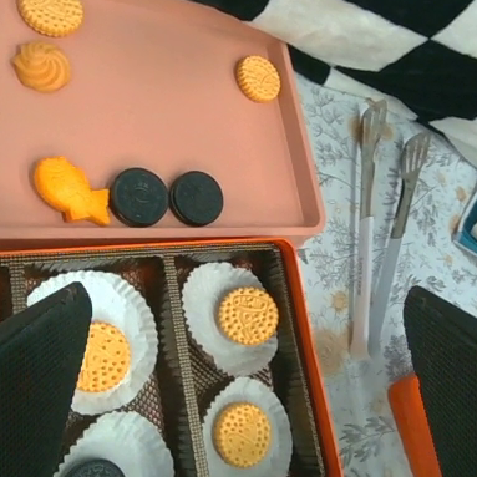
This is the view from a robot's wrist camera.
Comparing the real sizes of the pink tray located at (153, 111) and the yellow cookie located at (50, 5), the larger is the pink tray.
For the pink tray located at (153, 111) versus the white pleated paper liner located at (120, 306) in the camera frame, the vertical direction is up.
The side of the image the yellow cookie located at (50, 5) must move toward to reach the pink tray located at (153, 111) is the right.
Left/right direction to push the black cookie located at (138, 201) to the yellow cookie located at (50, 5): left.
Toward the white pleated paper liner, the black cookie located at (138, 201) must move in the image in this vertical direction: down.
